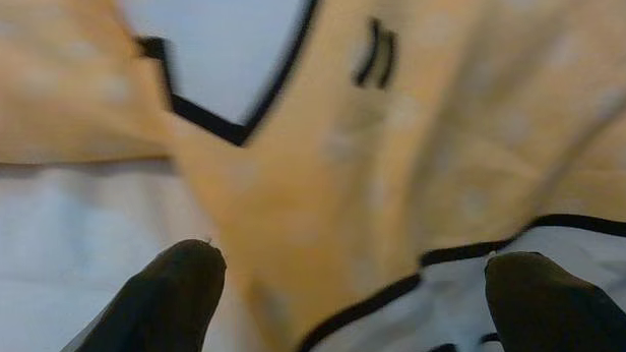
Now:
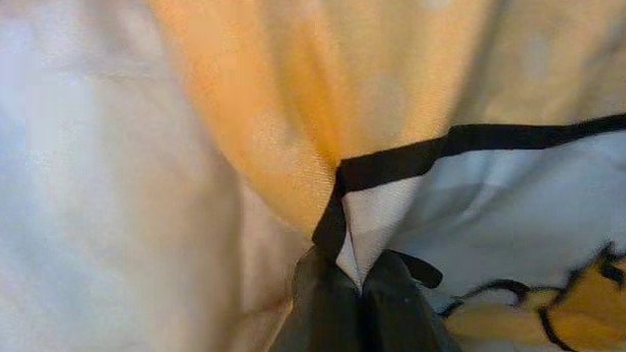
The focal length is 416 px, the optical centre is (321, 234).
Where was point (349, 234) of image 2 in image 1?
out of view
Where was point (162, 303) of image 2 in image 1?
out of view
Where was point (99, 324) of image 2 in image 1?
out of view
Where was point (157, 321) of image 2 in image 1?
out of view
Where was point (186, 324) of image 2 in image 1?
out of view
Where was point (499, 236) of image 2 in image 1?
out of view
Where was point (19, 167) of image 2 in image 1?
out of view
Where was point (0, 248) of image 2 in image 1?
out of view
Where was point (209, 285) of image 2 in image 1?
out of view
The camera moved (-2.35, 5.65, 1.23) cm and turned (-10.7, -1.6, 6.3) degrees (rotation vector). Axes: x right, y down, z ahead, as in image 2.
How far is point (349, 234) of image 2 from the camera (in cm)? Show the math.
Same point in image 1: out of view, so can't triangulate
Depth ≈ 7.7 cm
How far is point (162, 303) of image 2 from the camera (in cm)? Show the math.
Same point in image 1: out of view, so can't triangulate
Depth ≈ 11.6 cm
